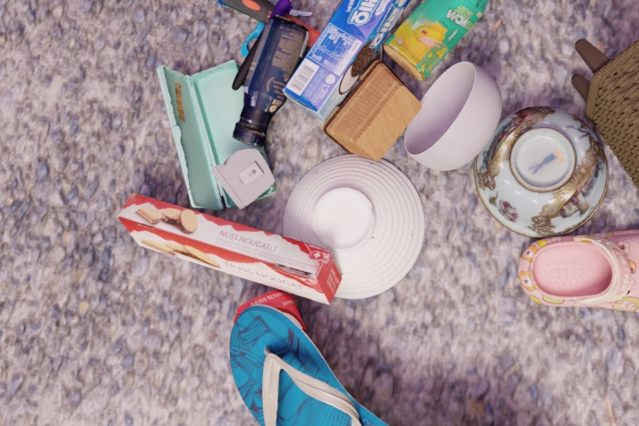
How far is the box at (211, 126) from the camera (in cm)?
102.4
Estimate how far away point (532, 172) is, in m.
0.90
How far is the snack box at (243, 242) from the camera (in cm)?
96.3
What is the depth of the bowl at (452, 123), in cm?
96.2
